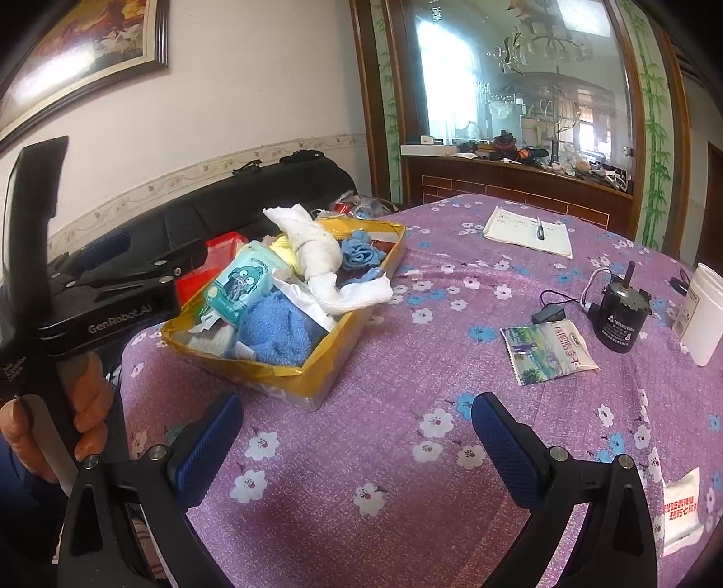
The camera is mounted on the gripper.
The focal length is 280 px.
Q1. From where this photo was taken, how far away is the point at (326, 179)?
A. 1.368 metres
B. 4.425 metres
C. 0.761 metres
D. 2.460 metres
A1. A.

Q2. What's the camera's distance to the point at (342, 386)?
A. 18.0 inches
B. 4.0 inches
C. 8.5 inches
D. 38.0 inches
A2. C.

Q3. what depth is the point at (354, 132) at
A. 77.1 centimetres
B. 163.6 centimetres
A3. B.

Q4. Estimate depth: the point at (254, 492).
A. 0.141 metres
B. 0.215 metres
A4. A.

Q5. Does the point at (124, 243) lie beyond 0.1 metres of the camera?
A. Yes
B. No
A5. A.

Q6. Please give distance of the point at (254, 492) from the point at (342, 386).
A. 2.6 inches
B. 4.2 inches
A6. B.

